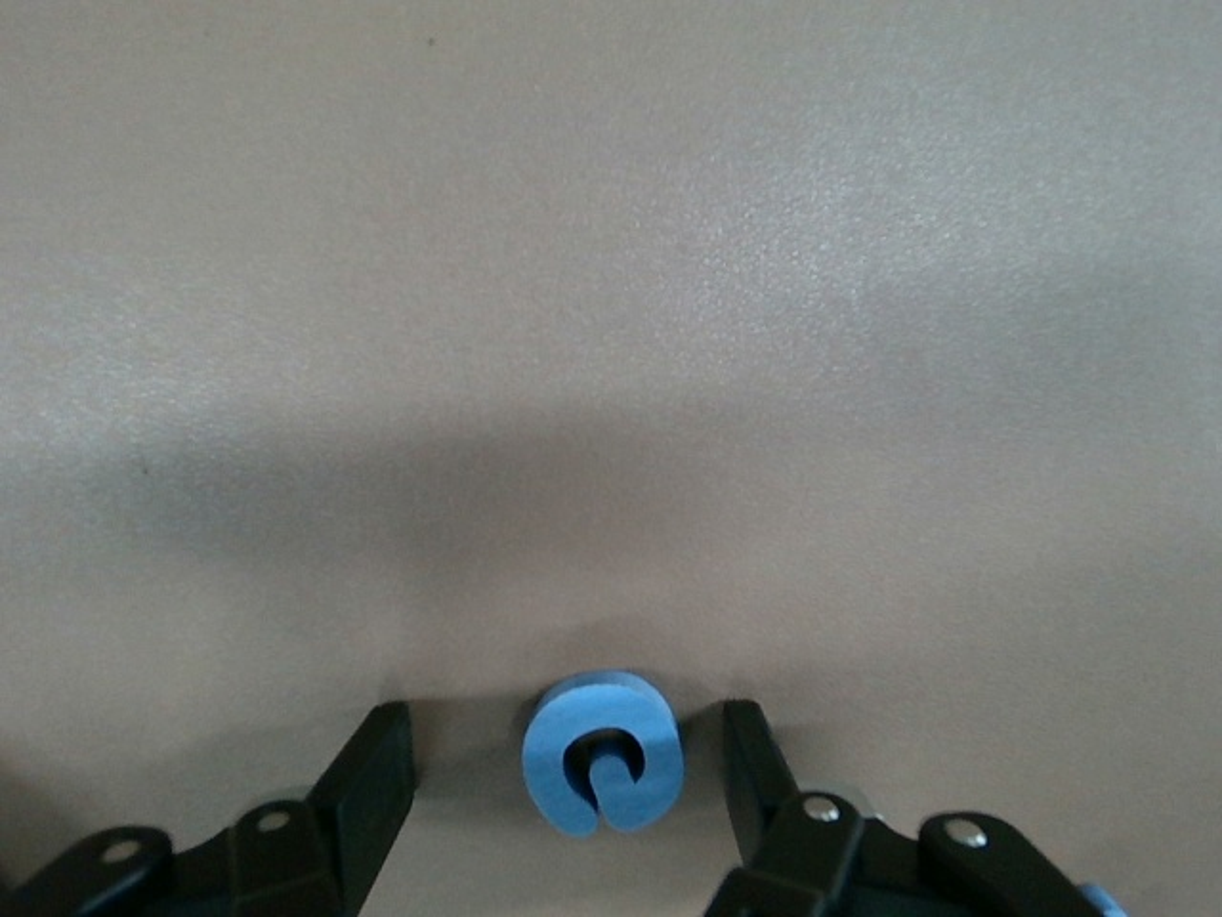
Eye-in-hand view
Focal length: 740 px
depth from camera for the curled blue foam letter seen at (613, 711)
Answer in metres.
0.142m.

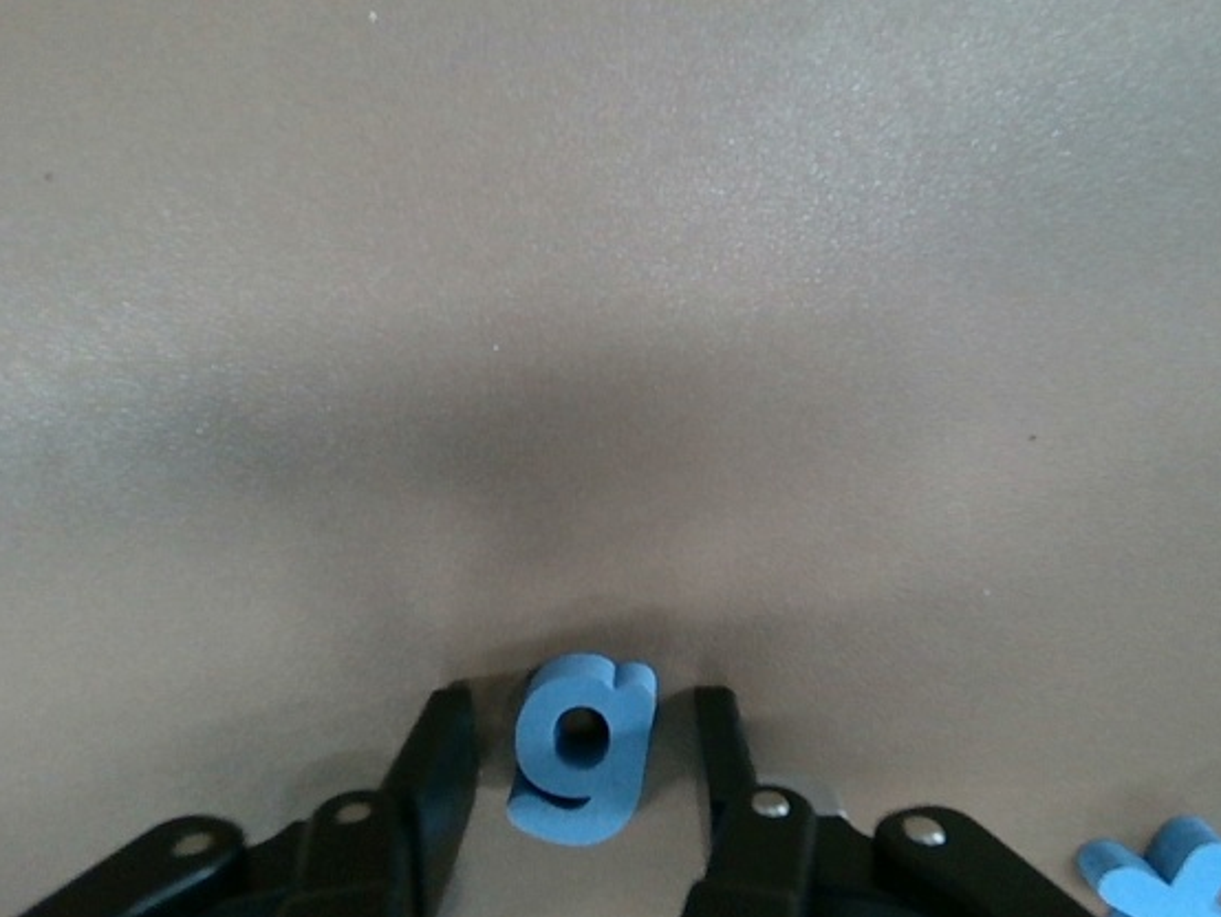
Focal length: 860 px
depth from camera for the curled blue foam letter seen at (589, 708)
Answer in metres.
0.155m.

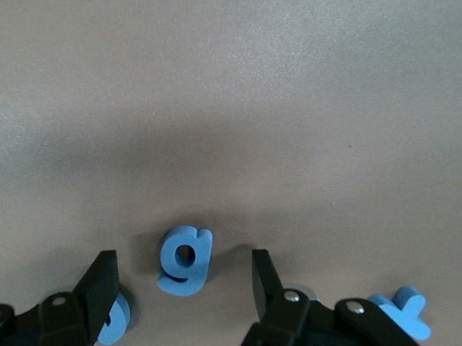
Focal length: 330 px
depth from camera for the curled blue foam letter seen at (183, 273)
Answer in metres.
0.156m.

